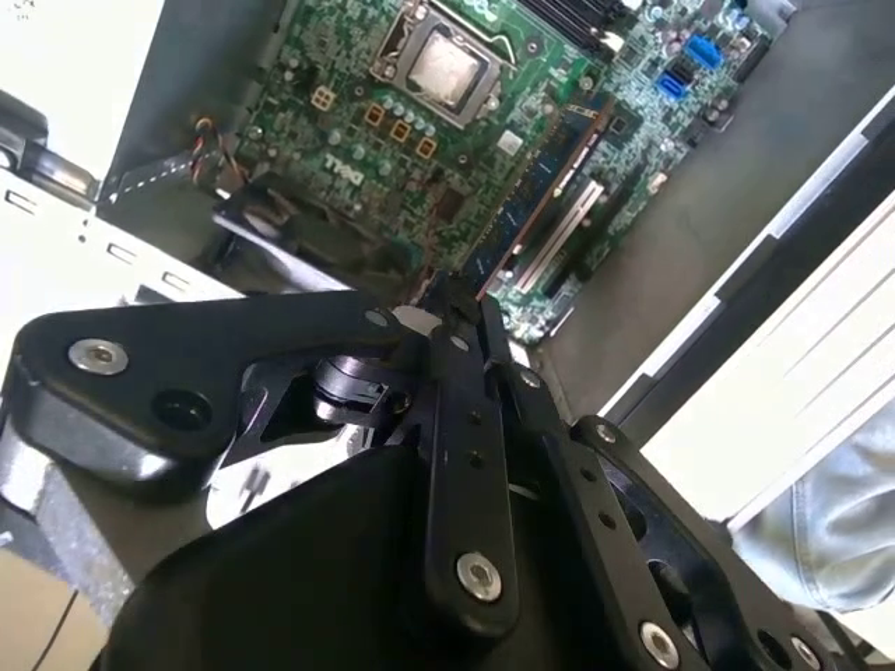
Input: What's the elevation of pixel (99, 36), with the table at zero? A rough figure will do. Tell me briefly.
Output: It's 0 millimetres up.
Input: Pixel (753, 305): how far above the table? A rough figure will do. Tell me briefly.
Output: It's 0 millimetres up.
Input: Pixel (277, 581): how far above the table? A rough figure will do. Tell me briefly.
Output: Its height is 175 millimetres.
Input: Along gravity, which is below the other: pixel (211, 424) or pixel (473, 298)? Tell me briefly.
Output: It's pixel (473, 298).
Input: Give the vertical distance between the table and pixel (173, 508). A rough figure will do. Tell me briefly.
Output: Its height is 166 millimetres.
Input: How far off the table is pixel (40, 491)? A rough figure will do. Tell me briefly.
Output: It's 165 millimetres up.
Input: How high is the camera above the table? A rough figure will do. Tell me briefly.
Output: It's 217 millimetres up.
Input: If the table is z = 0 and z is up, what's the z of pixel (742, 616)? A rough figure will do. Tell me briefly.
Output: Its height is 163 millimetres.
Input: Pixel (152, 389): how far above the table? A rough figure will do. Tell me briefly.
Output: It's 159 millimetres up.
